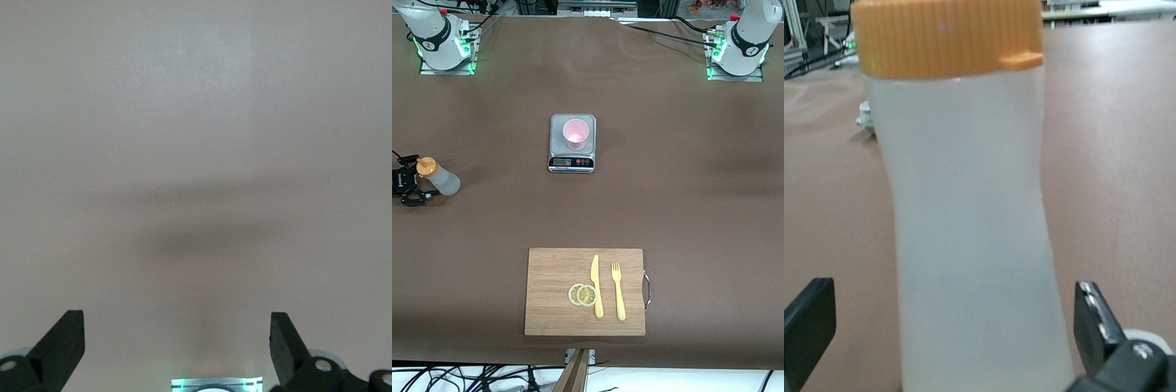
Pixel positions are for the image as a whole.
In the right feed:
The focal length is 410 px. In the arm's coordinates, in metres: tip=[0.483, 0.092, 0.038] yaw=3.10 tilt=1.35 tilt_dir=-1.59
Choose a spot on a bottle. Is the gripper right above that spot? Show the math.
Bottle: pixel (963, 191)
Going straight down, the gripper lands at: (971, 377)
Error right in the image: about 0.011 m
Error up in the image: about -0.041 m (measured parallel to the ground, though from here the point appears above the landing spot)
Image right, in the arm's axes = (cos(yaw), sin(yaw)) = (cos(3.10), sin(3.10)) = (-0.999, 0.042)
Image up, in the arm's axes = (-sin(yaw), cos(yaw)) = (-0.042, -0.999)
Move = error right * image right + error up * image up = 0.011 * (-0.999, 0.042) + (-0.041) * (-0.042, -0.999) = (-0.009, 0.041) m
Target = tip + move = (0.483, 0.092) + (-0.009, 0.041) = (0.474, 0.133) m
Distance to move = sqrt((-0.009)^2 + 0.041^2) = 0.042 m
Lined up (within 0.02 m)? 0.042 >= 0.02, so no
